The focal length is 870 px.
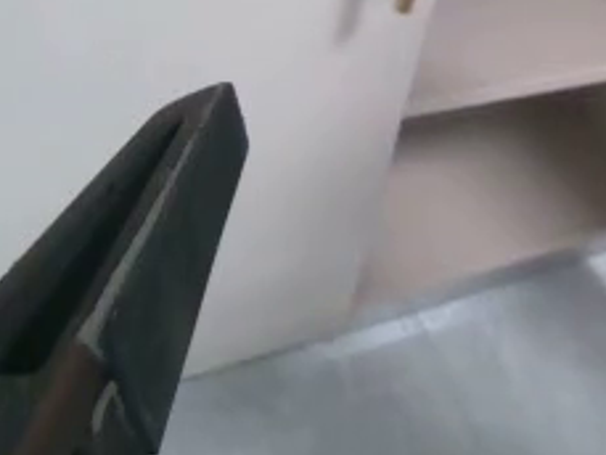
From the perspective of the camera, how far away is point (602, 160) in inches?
39.89

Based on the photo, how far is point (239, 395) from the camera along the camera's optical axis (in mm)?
964

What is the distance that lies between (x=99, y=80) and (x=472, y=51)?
0.333m

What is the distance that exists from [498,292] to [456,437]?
0.663 feet

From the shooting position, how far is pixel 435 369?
1002 millimetres

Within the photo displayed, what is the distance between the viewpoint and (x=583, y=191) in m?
0.994

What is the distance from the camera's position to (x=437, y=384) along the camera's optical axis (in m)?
0.992

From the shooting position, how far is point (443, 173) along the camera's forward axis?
38.77 inches

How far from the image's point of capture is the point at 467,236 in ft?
3.091

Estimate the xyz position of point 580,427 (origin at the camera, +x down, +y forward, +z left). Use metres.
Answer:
(0.233, 0.972, -0.319)

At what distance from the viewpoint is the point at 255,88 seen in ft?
1.829

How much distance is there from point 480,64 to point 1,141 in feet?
1.222

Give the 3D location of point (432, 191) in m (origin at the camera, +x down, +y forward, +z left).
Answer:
(-0.040, 0.968, -0.147)

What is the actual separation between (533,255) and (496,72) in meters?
0.300

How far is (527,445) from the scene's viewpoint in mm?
957

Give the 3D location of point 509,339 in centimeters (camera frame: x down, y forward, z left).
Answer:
(13.8, 103.3, -25.0)

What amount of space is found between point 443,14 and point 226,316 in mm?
324

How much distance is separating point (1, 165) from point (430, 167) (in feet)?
1.788
